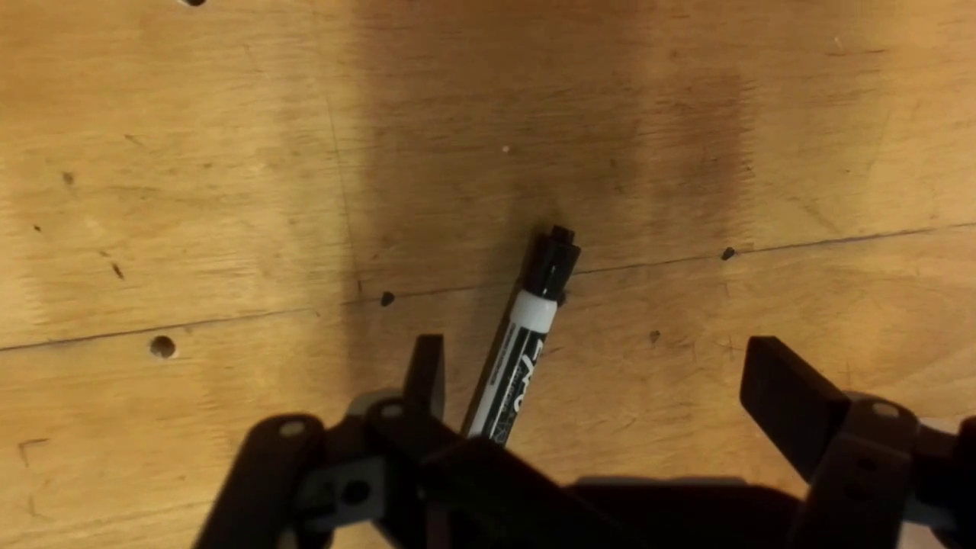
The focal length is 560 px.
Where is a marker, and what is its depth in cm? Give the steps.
Location: (524, 339)
Endpoints: (499, 326), (544, 343)
Size in the image = √((544 − 499)² + (343 − 326)²) = 48 px
Actual size ≈ 1.9 cm
Distance = focal length × actual size / size in the image = 560 × 1.9 / 48 = 22.2 cm
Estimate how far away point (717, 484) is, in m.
0.096
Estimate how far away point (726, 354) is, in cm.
25.3
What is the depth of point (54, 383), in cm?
22.0
